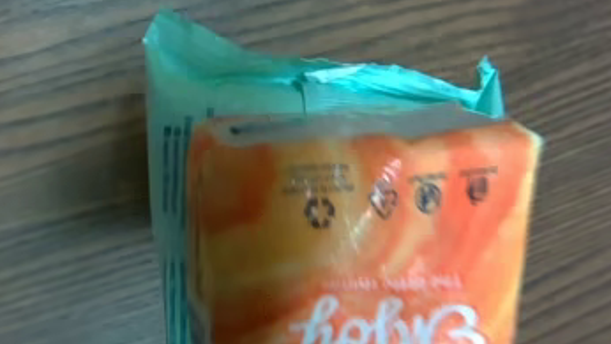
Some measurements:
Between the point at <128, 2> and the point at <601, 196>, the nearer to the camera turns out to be the point at <128, 2>.
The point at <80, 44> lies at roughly 0.195 metres from the camera.
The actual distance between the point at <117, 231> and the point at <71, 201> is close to 0.021 metres.
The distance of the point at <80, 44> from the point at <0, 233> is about 0.076 metres.
